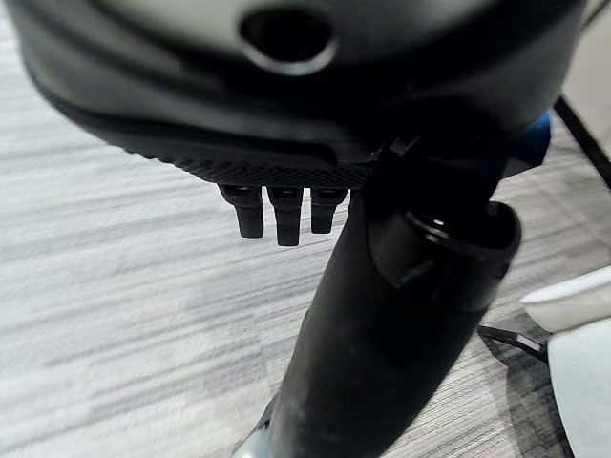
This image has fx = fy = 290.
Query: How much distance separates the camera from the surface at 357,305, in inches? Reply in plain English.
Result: Estimated at 2.5 in.
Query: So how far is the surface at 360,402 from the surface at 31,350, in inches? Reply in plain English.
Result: approx 23.5 in
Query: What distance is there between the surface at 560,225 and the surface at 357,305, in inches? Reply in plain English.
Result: Around 34.4 in.
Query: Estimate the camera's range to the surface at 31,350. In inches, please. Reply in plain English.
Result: 17.3 in, roughly.
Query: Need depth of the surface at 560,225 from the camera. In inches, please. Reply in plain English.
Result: It's 28.0 in away.
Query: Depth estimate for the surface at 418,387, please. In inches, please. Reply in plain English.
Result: It's 2.5 in away.
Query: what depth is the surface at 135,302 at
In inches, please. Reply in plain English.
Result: 19.2 in.
